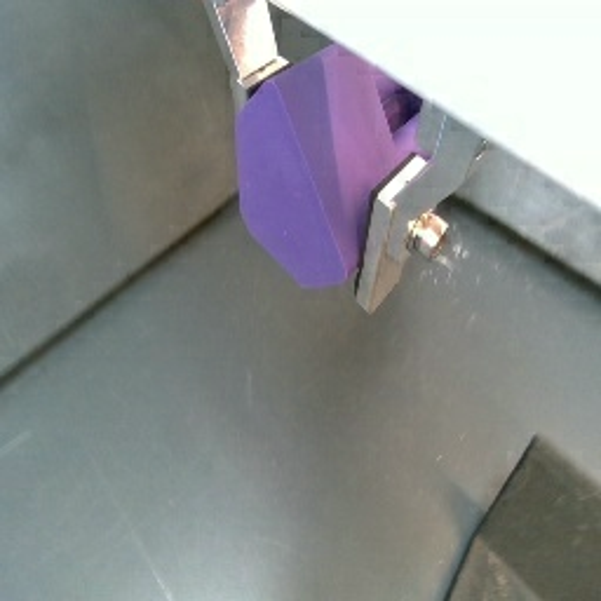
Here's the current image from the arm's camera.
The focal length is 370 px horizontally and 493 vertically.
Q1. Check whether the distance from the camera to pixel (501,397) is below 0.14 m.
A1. nope

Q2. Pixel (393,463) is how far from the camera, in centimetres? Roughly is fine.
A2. about 18 cm

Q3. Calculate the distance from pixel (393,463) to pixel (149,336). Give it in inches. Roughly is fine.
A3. about 6 in

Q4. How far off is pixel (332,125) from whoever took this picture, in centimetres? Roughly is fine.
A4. about 13 cm

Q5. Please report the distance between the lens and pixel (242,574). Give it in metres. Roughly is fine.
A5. about 0.15 m

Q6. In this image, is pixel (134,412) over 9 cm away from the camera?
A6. yep

